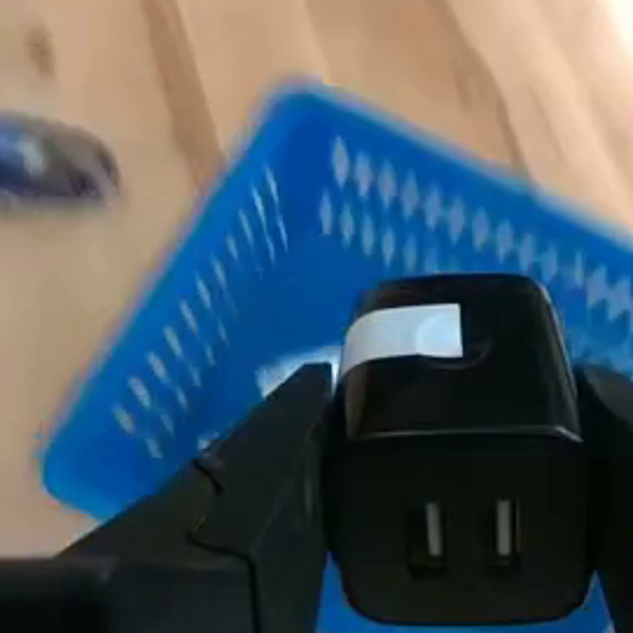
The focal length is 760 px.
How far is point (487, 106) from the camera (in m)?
0.273
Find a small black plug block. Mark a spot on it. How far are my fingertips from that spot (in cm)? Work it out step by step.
Where the fingertips would meet: pixel (466, 404), depth ≈ 10.9 cm
Small black plug block: pixel (454, 454), depth ≈ 8.6 cm
Ahead = object depth − fingertip depth = 8.6 − 10.9 = -2.3 cm
Right of the fingertips ≈ -0.3 cm
Down from the fingertips ≈ 0.2 cm
Total distance = √(ahead² + right² + down²) = √((-2.3)² + (-0.3)² + 0.2²) = 2.3 cm
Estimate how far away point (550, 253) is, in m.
0.200
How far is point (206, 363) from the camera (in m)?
0.202
